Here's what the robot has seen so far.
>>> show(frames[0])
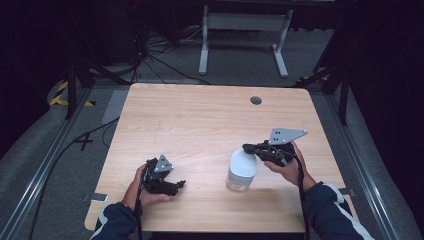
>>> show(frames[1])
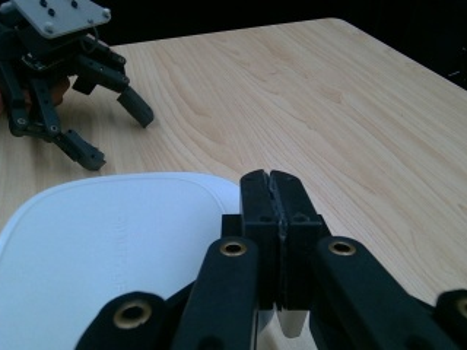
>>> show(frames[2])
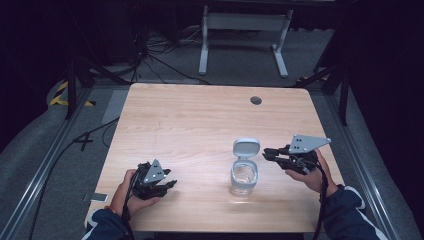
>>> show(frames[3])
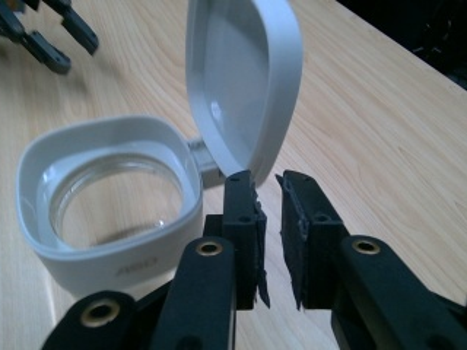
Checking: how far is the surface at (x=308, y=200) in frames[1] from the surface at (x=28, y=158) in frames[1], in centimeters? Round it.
~30 centimetres

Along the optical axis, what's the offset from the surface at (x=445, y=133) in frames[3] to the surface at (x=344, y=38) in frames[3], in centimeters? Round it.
~13 centimetres

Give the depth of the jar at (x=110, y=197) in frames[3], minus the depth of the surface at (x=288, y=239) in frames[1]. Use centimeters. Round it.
18 centimetres

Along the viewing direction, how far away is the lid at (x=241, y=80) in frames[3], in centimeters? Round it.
~18 centimetres

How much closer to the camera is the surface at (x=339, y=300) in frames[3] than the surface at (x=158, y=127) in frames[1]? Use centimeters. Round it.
27 centimetres

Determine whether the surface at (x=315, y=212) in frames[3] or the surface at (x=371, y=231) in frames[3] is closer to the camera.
The surface at (x=315, y=212) in frames[3]

